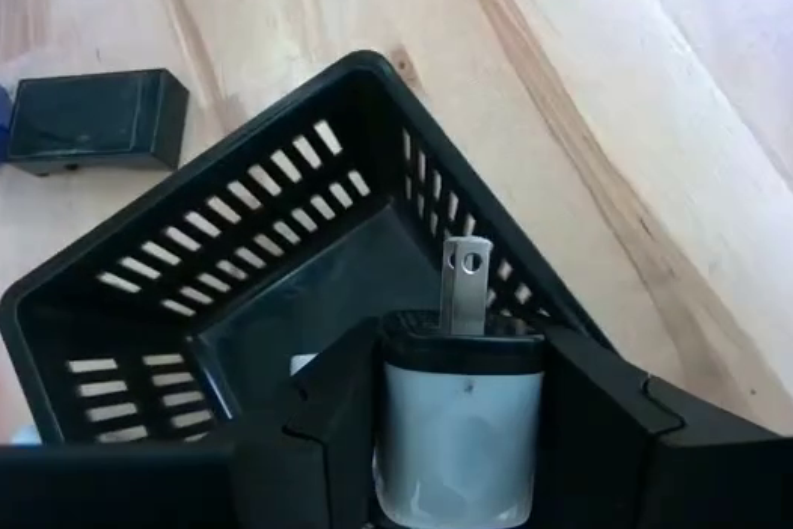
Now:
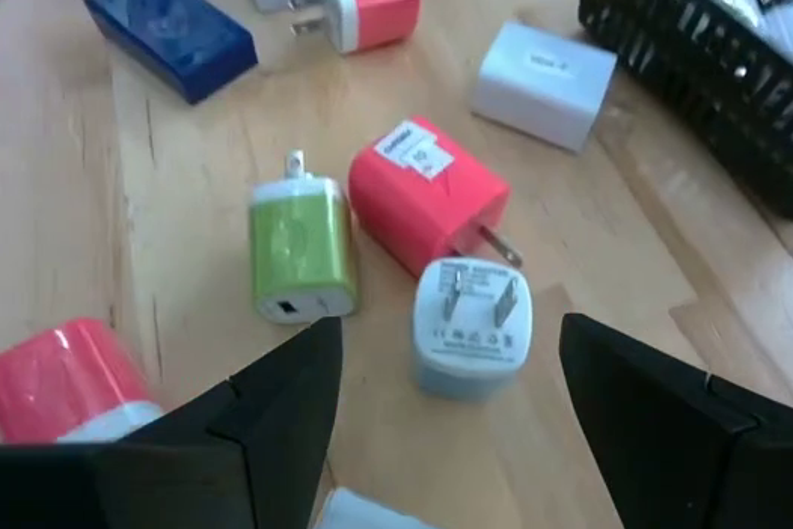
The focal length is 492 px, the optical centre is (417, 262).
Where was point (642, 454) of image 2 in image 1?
on the gripper
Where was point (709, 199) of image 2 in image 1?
out of view
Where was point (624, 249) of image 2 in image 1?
out of view
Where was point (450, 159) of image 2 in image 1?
out of view
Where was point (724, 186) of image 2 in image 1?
out of view
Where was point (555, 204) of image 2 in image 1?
out of view
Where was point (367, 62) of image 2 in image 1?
out of view
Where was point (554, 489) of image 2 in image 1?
out of view
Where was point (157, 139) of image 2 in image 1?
out of view
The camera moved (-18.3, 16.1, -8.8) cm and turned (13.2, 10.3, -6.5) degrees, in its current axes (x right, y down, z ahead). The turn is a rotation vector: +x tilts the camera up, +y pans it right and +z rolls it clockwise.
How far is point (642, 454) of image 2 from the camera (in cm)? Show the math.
Same point in image 1: it moves with the camera, so can't triangulate
Depth by eye ≈ 7.5 cm
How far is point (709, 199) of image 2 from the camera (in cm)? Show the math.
Same point in image 1: out of view, so can't triangulate
Depth by eye ≈ 18.8 cm
